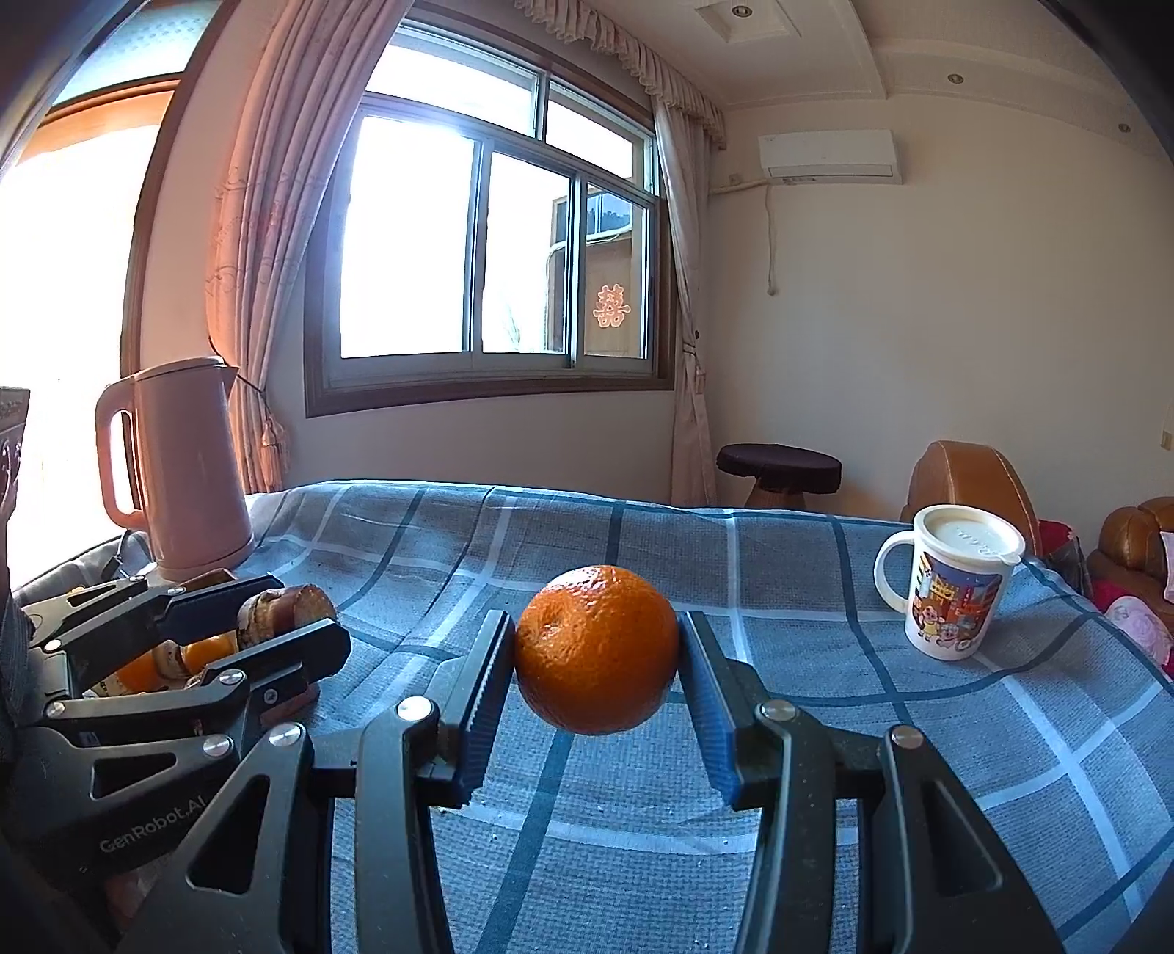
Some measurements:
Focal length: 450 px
If the cartoon mug drifted to the left in the image, would it gain clearance from the orange at 596,641? -> No
Suppose the cartoon mug gets flicked horizontally so it crosses the whole picture before leaving. Does it go left or right? -> Left
If a portrait-mode effect kept the foreground crisp and blurred the background, which of the orange at 596,641 or the cartoon mug would end up blurrier? -> The cartoon mug
With focus locked on the orange at 596,641, does the cartoon mug sit in front of the focus or behind the focus? -> Behind the focus
